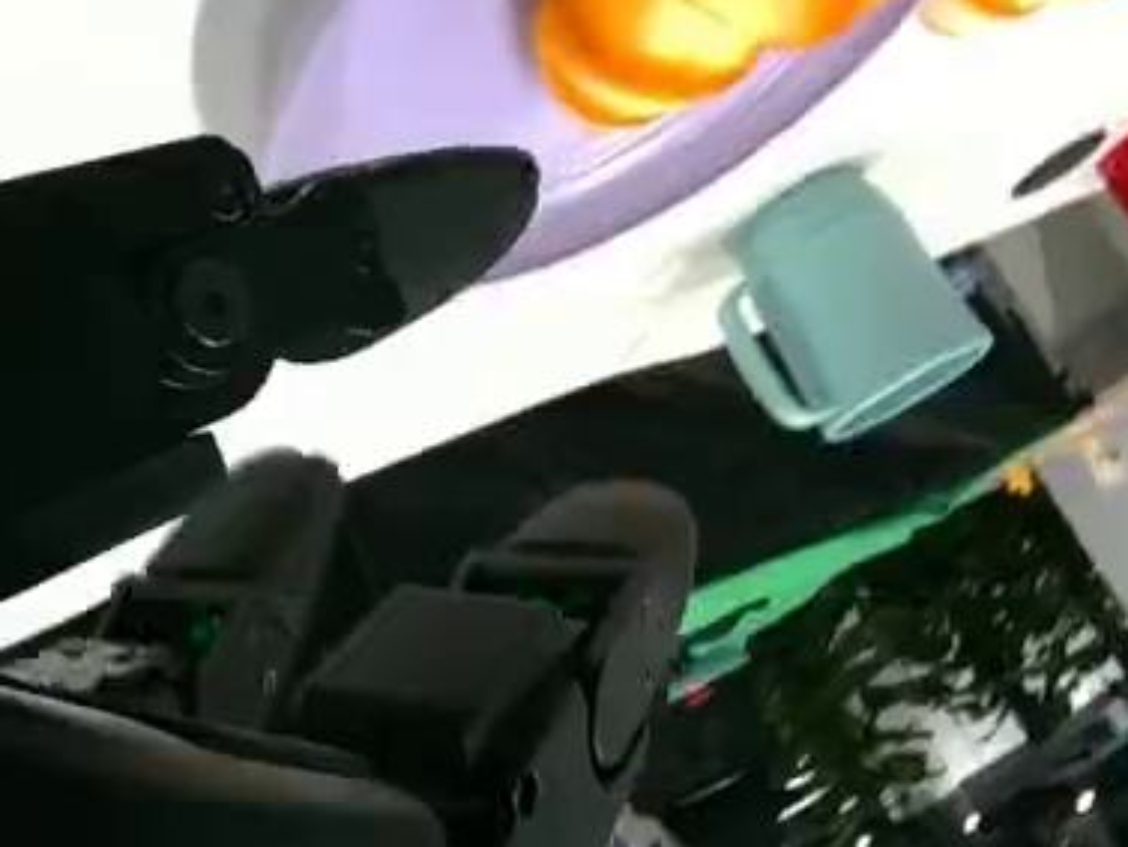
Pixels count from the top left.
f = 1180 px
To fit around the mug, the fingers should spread 9.2 cm.
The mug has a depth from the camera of 47.7 cm.
